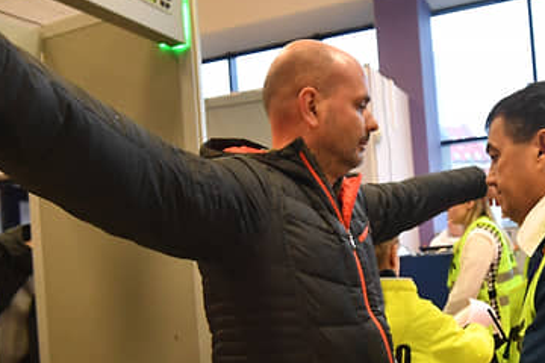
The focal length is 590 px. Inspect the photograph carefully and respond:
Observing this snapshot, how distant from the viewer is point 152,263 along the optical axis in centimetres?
202

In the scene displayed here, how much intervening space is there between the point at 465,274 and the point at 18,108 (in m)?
2.14

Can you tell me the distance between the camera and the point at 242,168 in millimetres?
924

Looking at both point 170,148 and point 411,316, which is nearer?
point 170,148

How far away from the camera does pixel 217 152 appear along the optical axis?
1080 millimetres

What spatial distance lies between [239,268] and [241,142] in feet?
0.94

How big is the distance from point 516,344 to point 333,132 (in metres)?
0.59

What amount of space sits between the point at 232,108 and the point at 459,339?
2.08 m

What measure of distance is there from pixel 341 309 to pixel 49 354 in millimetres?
1656

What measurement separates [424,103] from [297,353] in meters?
5.57

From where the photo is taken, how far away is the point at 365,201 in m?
1.45

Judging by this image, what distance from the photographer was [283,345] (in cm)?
90

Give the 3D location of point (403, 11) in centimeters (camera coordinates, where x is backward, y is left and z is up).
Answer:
(-625, -140, 177)

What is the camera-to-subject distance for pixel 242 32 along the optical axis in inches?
293

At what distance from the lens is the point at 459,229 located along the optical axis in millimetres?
3288

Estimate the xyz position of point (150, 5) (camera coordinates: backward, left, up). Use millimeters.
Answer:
(-1851, 331, 499)

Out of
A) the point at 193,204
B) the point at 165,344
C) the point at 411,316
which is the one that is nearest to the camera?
the point at 193,204

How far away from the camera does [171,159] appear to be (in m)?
0.76

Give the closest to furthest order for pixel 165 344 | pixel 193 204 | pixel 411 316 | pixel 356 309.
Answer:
pixel 193 204
pixel 356 309
pixel 411 316
pixel 165 344

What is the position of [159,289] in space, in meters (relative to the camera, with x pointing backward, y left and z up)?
(-2.01, 0.35, -0.36)

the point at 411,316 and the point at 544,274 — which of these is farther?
the point at 411,316

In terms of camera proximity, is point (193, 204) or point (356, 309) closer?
point (193, 204)

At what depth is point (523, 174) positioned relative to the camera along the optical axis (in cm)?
109
